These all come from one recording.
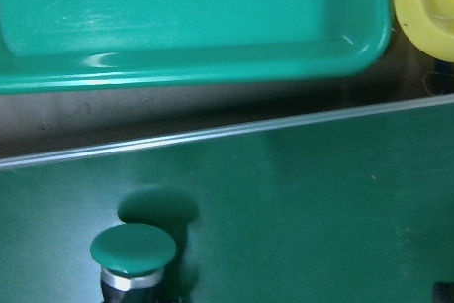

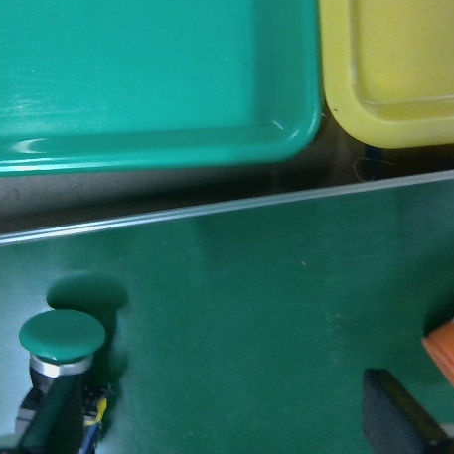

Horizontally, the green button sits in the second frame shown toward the left.
